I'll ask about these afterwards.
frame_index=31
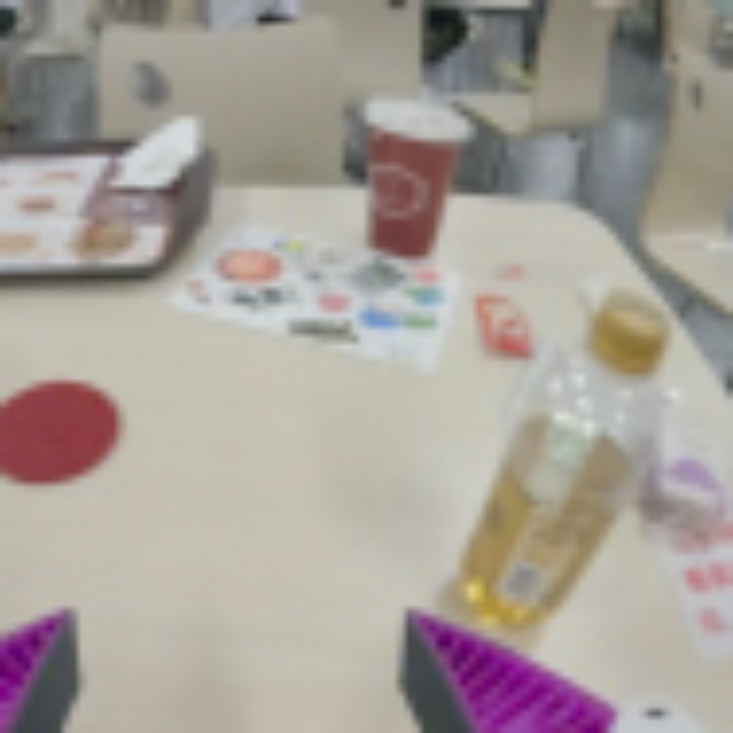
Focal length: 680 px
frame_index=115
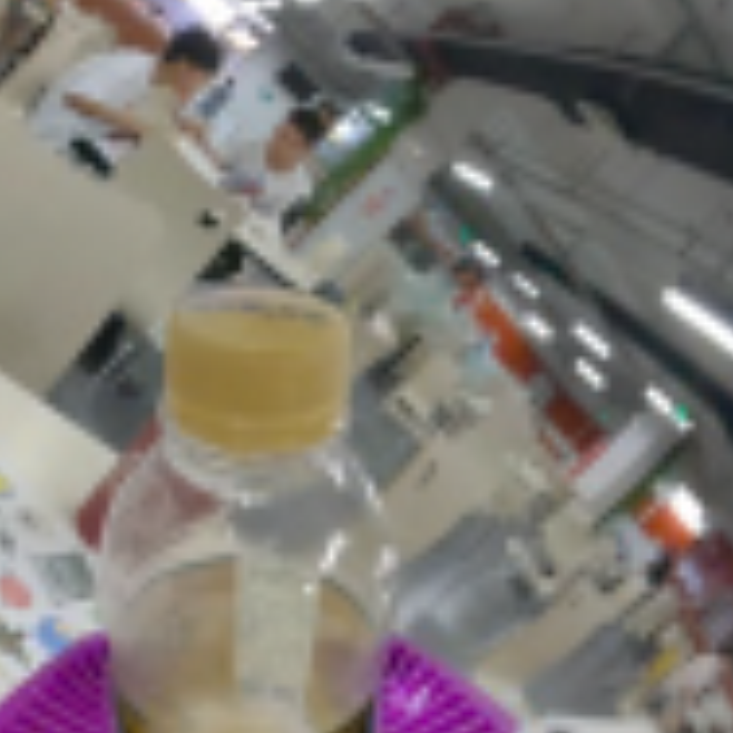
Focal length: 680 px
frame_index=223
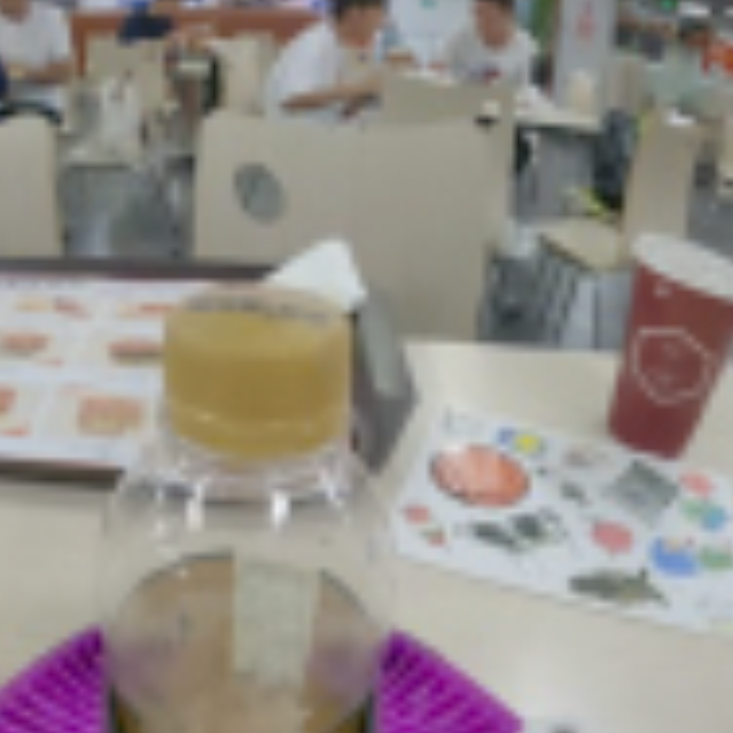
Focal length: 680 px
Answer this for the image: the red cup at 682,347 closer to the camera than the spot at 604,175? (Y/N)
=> Y.
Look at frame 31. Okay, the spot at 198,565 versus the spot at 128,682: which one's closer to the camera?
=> The spot at 128,682.
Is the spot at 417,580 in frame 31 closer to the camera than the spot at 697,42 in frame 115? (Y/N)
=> Y.
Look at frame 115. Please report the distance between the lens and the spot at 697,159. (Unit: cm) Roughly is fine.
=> 376 cm.
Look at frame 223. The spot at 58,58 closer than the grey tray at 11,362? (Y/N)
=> N.
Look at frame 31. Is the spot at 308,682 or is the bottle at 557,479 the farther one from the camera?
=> The spot at 308,682.
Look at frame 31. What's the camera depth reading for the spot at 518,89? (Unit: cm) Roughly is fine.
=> 231 cm.
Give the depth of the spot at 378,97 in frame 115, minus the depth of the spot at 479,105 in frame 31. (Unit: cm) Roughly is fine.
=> 559 cm.
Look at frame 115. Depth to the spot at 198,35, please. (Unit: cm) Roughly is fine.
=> 220 cm.
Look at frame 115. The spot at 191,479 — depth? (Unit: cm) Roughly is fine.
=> 10 cm.
